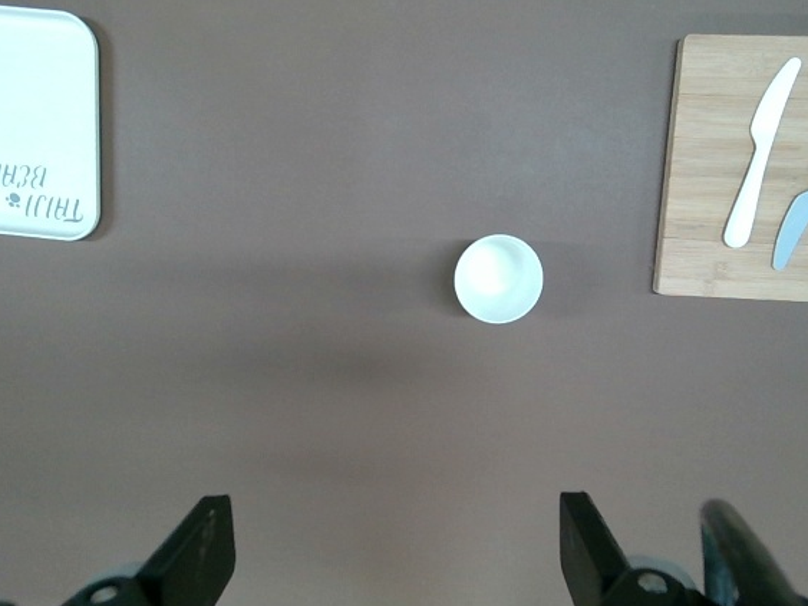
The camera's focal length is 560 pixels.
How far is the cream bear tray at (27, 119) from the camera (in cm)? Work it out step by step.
Actual size ≈ 22.1 cm
Opposite edges: (35, 9), (35, 237)
Size in the image = 237 - 9 = 228 px
Depth = focal length · actual size / size in the image = 560 · 22.1 / 228 = 54.3 cm
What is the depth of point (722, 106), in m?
0.506
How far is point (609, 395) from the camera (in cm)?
57.2
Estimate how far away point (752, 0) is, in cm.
50.0
